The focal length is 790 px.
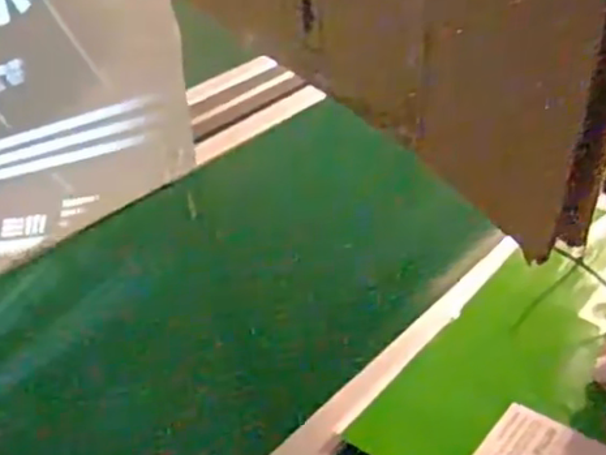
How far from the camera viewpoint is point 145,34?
0.915m

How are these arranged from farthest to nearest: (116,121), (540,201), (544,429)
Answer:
1. (116,121)
2. (544,429)
3. (540,201)

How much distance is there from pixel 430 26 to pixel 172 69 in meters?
0.458

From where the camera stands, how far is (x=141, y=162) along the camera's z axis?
95.9cm

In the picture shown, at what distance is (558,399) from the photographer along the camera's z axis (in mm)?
676

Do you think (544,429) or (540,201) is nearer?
(540,201)

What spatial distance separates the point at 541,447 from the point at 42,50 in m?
0.606

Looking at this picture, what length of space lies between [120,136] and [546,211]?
56.6 cm

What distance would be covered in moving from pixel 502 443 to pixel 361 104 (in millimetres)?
299

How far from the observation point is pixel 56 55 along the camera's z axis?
834 mm

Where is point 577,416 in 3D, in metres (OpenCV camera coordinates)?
(0.236, 0.161, 0.657)

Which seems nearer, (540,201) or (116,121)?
(540,201)

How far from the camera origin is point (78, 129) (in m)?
0.880

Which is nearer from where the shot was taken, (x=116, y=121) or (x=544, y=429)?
(x=544, y=429)

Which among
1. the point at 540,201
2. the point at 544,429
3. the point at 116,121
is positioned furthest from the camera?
the point at 116,121

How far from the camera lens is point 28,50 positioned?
811 millimetres

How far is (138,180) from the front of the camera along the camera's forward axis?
3.158ft

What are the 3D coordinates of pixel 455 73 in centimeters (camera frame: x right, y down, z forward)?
(10.6, -10.6, 55.1)

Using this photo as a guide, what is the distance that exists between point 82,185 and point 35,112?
10.4 cm

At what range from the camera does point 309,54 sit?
0.703m

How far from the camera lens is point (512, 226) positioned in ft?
1.749

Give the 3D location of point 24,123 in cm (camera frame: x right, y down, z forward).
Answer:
(-27.9, -10.3, 82.6)

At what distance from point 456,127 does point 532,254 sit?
10.9 centimetres
